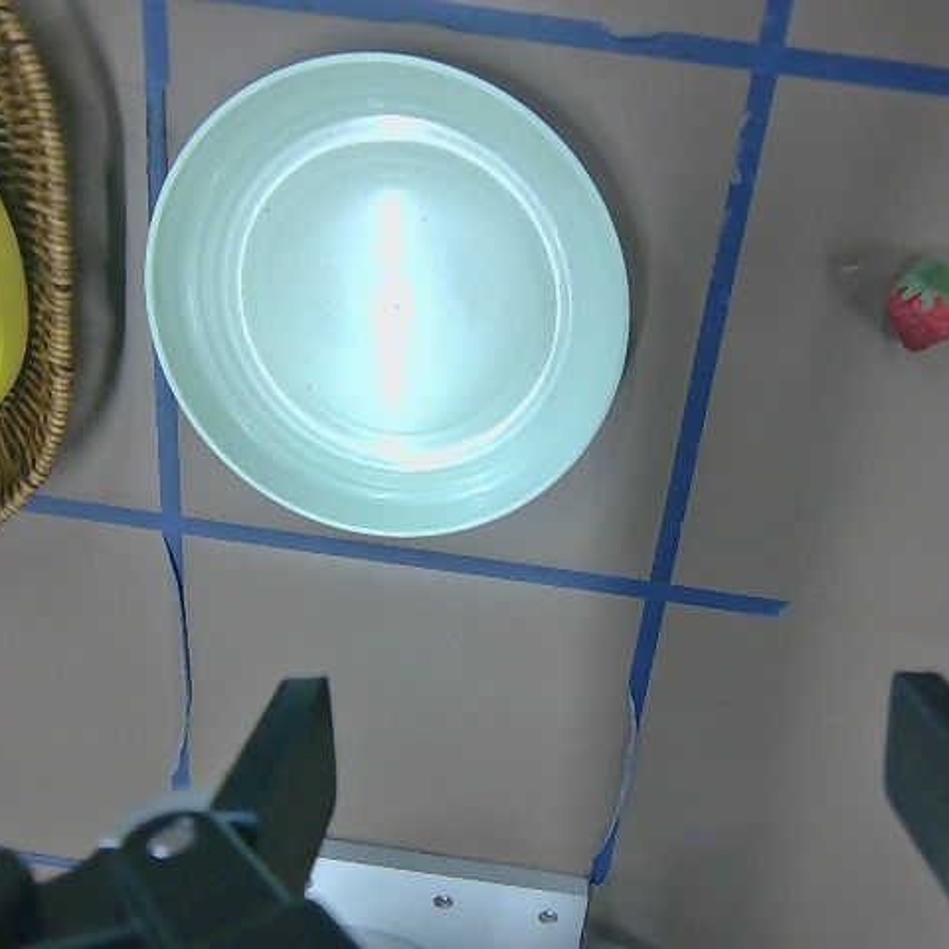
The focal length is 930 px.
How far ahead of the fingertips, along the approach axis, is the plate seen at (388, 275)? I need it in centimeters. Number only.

24.2

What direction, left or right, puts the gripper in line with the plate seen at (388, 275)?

left

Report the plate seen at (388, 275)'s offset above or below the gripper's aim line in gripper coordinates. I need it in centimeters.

7.1 up

